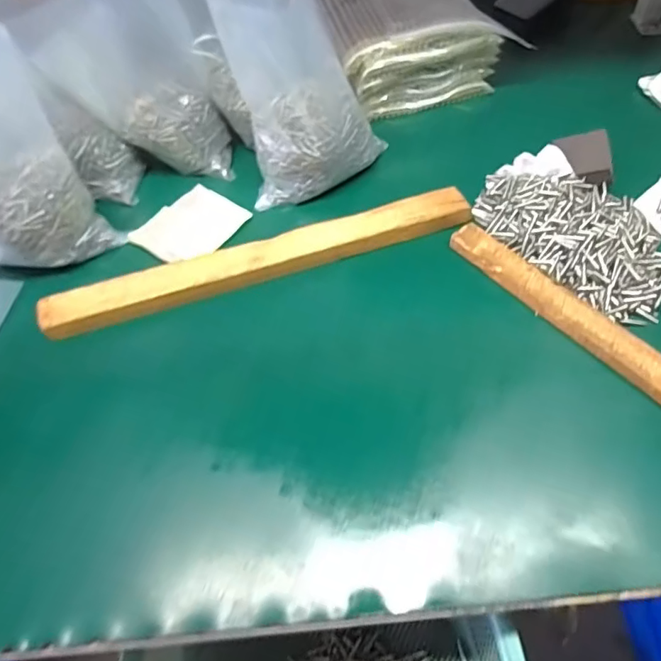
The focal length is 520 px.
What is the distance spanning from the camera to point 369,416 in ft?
1.506

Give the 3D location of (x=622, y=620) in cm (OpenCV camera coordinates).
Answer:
(52.9, 52.5, 92.3)

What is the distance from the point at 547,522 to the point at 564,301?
0.203 metres

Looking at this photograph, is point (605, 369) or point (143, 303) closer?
point (605, 369)

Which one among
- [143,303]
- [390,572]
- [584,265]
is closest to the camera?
[390,572]

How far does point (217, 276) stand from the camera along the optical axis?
539mm

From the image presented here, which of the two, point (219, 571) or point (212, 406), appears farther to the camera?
point (212, 406)

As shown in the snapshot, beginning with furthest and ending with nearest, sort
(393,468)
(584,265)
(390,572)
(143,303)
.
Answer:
1. (143,303)
2. (584,265)
3. (393,468)
4. (390,572)

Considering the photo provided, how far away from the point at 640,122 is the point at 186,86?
577mm

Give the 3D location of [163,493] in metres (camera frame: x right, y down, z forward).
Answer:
(-0.141, 0.138, 0.460)

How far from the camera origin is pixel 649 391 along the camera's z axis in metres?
0.431

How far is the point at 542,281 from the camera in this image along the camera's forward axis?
1.618ft

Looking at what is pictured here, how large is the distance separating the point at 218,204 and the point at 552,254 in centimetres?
39.1

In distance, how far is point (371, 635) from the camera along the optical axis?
18.78 inches

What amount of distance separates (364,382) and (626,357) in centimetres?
23.5

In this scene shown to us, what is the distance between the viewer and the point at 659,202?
54.0cm

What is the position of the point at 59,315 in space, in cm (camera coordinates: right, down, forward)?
(-26.4, -1.5, 52.8)

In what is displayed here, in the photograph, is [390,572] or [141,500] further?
[141,500]

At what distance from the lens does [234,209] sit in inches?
25.09

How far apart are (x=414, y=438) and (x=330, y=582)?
0.131m

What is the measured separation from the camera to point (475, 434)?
1.471ft

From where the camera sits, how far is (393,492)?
1.394 feet

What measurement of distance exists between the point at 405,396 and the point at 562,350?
15.6cm
